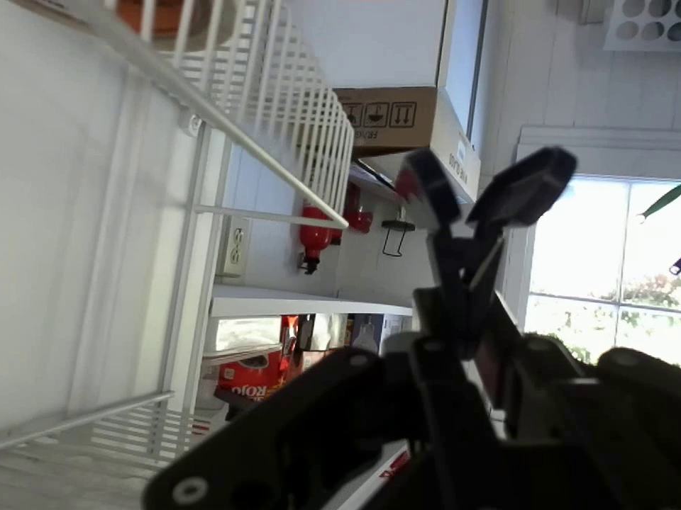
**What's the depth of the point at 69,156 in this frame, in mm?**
Seen from the camera, the point at 69,156 lies at a depth of 263 mm.

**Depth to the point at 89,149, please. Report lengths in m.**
The range from the camera to the point at 89,149 is 0.275 m.

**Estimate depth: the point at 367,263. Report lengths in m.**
Looking through the camera, the point at 367,263 is about 1.476 m away.

